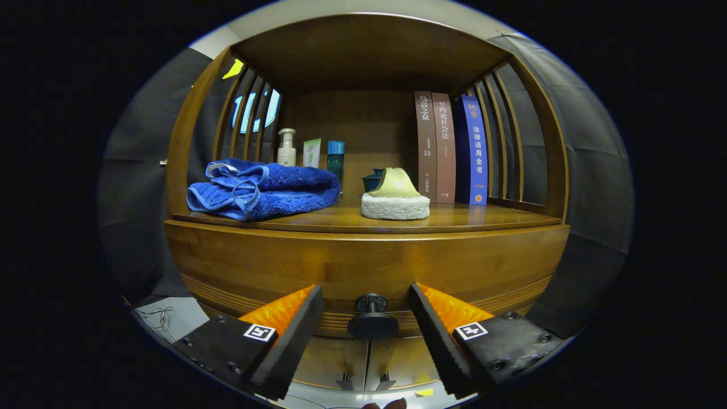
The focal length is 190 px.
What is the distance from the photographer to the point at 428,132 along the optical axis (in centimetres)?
30.5

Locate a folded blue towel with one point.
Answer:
(264, 190)

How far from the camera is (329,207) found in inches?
9.85

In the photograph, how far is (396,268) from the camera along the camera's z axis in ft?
0.43

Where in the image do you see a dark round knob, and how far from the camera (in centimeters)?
(372, 318), 10.3 centimeters

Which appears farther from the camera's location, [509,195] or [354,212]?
[509,195]

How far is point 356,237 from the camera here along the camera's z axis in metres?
0.13

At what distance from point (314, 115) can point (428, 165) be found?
35.4 centimetres

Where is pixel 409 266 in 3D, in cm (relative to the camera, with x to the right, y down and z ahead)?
(3.1, 4.7, 13.2)

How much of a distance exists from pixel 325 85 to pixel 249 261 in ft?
1.71

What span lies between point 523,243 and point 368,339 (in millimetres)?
169

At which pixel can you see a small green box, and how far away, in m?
[311,152], 0.376 m

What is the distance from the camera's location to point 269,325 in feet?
0.24

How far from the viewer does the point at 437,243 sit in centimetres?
12.9

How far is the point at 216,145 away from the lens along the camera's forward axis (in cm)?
21.3

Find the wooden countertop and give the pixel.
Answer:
(483,218)

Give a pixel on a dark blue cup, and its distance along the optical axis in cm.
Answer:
[372, 180], 36.8 cm

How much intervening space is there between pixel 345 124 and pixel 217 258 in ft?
1.50

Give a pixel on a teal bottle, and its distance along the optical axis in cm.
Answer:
(335, 159), 37.5 cm

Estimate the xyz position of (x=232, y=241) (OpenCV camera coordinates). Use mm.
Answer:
(-116, 28, 127)

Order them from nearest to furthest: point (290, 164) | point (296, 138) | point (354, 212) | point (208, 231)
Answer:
point (208, 231)
point (354, 212)
point (290, 164)
point (296, 138)

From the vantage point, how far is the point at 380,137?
45.3 centimetres

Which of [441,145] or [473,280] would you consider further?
[441,145]
